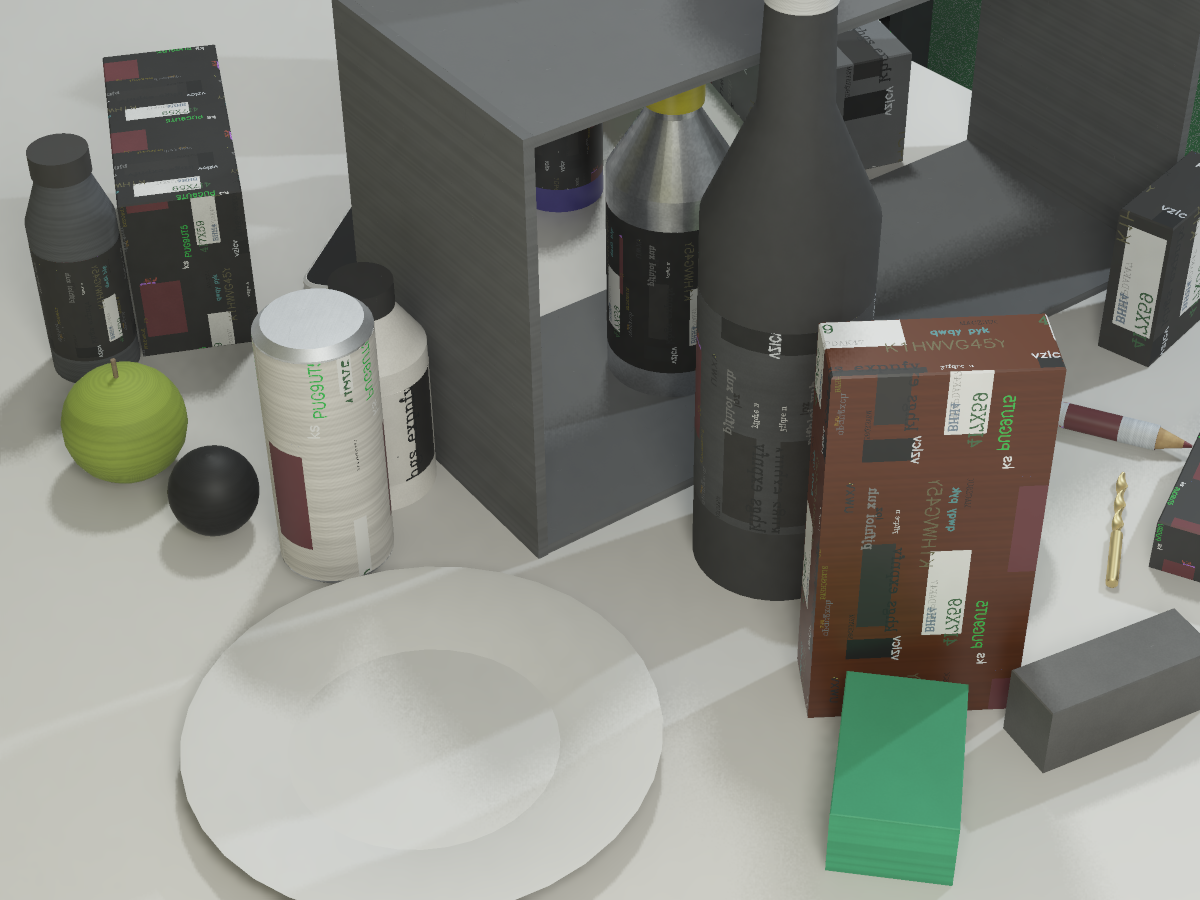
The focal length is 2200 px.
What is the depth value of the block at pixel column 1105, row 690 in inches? approximately 35.8 in
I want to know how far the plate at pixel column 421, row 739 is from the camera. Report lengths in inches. approximately 36.8 in
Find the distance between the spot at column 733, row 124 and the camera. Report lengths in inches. approximately 52.4 in
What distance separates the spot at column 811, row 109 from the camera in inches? approximately 34.2 in
